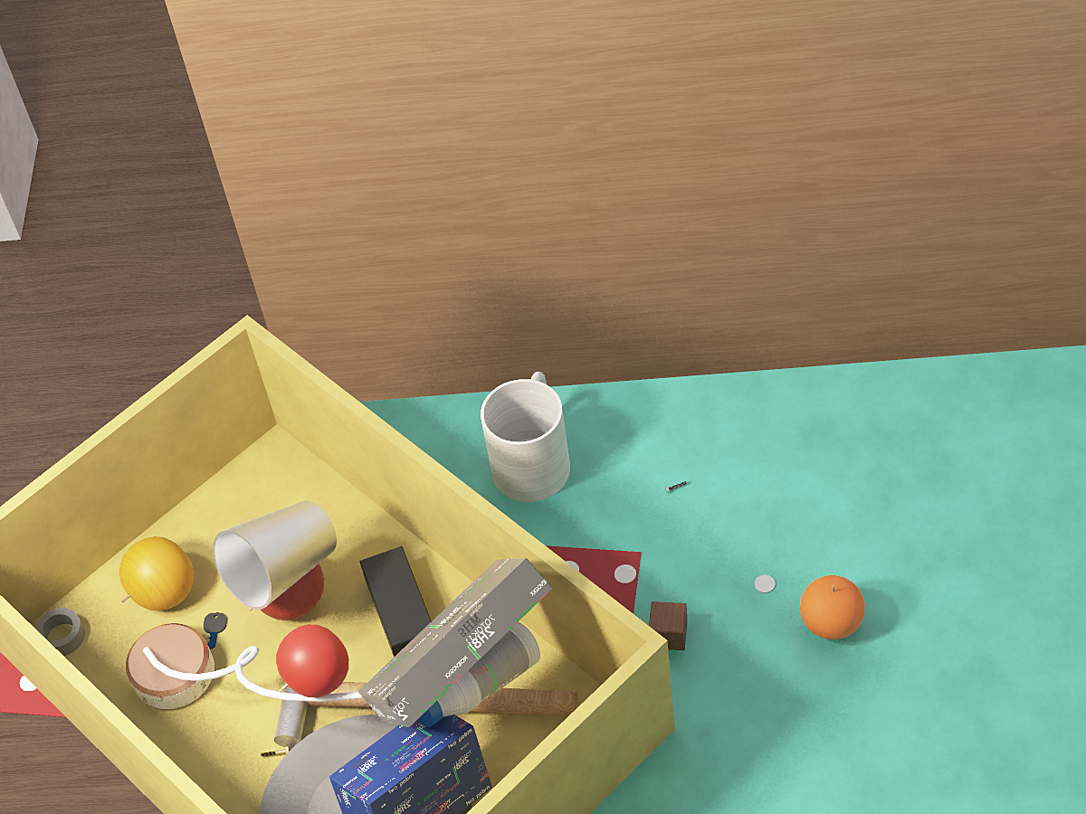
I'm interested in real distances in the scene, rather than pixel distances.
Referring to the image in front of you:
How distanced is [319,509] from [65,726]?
0.964 metres

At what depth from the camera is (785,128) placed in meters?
2.425

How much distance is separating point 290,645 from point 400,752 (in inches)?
5.60

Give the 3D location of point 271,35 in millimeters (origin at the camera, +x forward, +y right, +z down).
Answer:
(2288, -307, -419)

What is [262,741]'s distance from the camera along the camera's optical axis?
79.39 inches

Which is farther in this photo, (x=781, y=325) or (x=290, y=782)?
(x=781, y=325)

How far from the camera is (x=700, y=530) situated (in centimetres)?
212.6

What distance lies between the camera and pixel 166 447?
2.136 m

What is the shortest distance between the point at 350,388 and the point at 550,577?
3.052ft

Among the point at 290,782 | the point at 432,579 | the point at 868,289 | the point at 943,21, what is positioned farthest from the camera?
the point at 868,289

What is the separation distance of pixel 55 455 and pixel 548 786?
1.500m

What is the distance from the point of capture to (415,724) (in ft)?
6.244

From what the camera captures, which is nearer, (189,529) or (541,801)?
(541,801)

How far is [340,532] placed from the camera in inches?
85.11

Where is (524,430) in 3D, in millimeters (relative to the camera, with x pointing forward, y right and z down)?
(2203, -20, 25)

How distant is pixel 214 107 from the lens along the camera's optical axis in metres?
2.373

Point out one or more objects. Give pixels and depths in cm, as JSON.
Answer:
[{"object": "can", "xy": [176, 656], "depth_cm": 204.5}, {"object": "bottle", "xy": [487, 675], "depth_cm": 190.8}]

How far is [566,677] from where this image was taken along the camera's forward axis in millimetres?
2028
